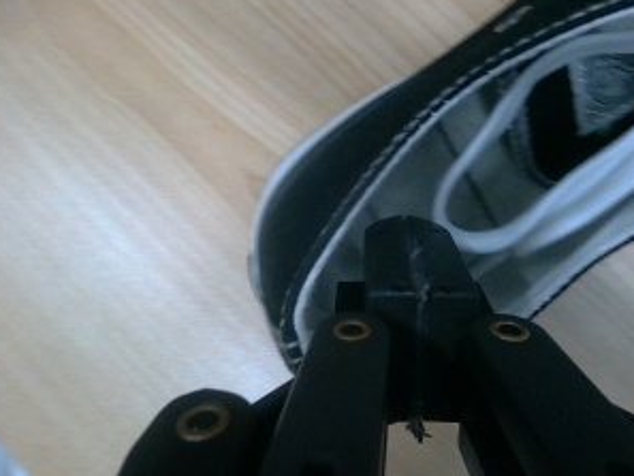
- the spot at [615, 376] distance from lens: 14.7 cm
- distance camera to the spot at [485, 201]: 14.4 cm
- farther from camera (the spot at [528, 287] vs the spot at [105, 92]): The spot at [105, 92]
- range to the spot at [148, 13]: 18.7 cm
